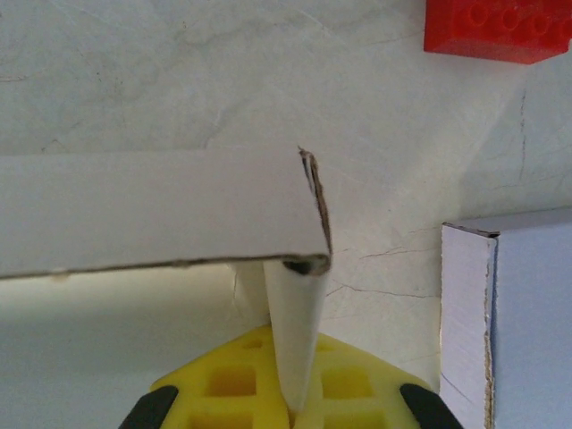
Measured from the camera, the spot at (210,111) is 14.4 cm away.
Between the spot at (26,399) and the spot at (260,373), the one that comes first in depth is the spot at (260,373).
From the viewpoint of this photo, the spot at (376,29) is 15.7 cm away.
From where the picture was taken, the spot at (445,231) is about 17.0 cm away.
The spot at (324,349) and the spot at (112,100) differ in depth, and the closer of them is the spot at (324,349).
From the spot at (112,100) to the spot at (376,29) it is 11.7 cm.
